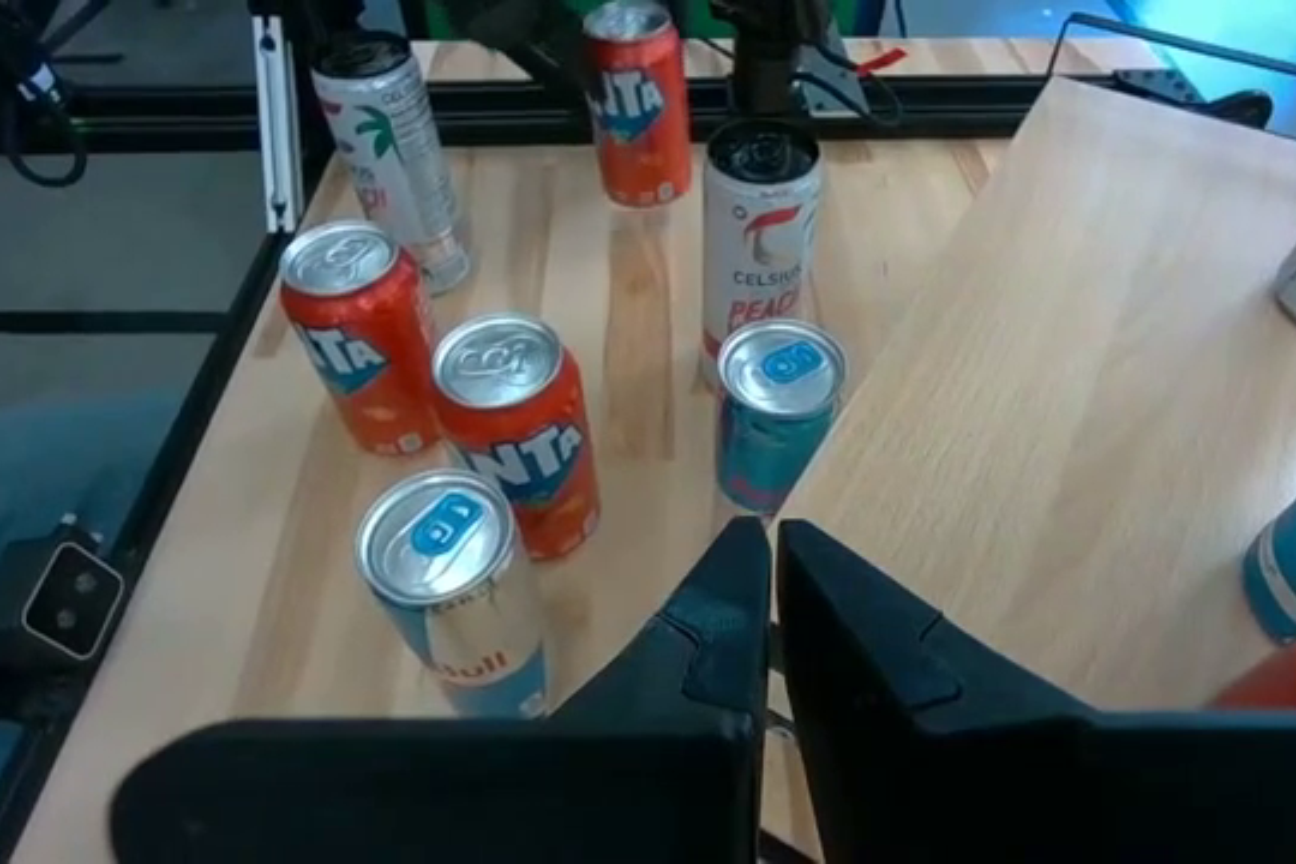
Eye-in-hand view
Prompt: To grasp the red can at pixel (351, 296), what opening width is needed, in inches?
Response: Approximately 2.3in.

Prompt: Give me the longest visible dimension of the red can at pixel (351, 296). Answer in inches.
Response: Approximately 5.0in.

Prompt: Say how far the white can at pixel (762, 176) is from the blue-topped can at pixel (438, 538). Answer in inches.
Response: Approximately 8.5in.

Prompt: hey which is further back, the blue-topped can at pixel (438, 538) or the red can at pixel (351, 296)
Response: The red can.

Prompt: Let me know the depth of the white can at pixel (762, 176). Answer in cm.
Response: Approximately 36.0cm.

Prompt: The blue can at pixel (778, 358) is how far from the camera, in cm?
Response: Approximately 31.4cm.

